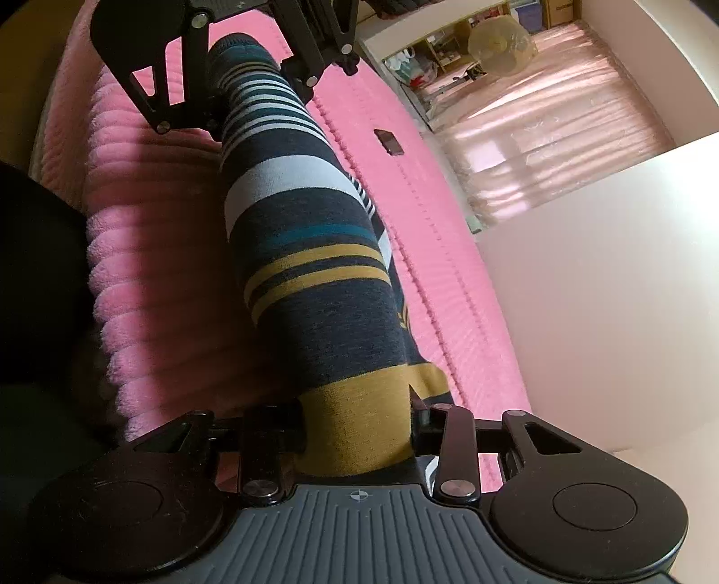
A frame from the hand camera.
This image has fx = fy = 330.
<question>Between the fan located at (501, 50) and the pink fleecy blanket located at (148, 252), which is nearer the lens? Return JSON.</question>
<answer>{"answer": "pink fleecy blanket"}</answer>
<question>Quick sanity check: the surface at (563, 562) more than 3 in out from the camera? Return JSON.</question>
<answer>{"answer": false}</answer>
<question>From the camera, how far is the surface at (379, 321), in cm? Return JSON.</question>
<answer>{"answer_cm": 9.9}</answer>
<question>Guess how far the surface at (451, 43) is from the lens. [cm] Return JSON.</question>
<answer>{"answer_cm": 185.9}</answer>
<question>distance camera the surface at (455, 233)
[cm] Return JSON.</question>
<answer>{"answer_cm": 96.8}</answer>
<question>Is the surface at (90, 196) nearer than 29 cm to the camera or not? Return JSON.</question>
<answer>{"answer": true}</answer>
